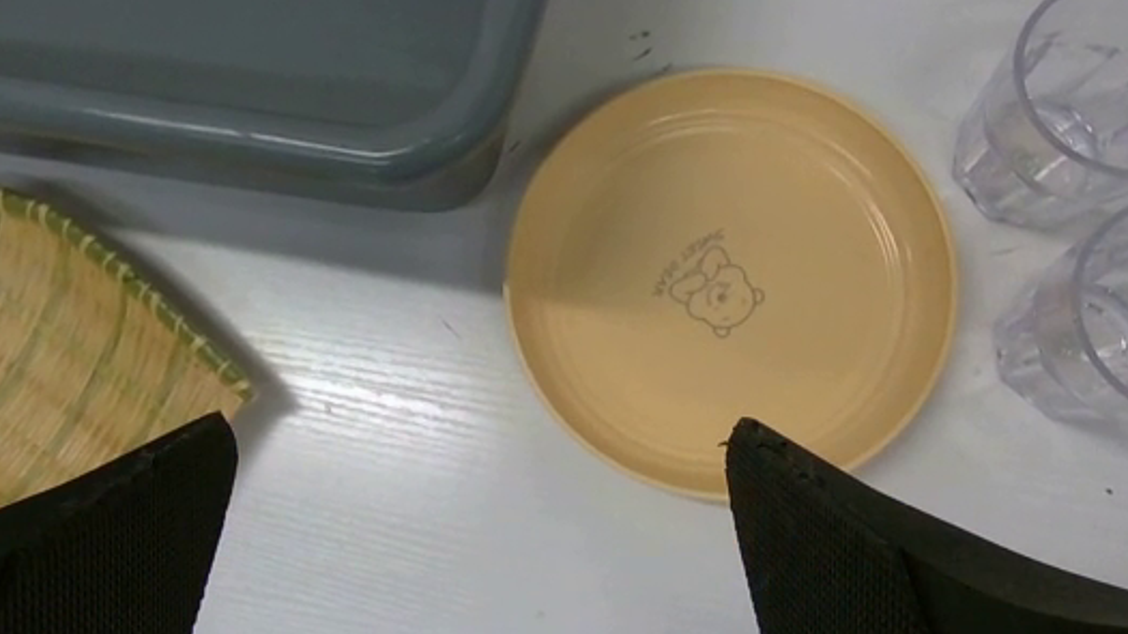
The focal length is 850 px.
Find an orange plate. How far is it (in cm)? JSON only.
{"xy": [733, 252], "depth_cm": 39.9}
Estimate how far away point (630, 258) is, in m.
0.404
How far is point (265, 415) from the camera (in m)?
0.418
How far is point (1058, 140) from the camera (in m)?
0.310
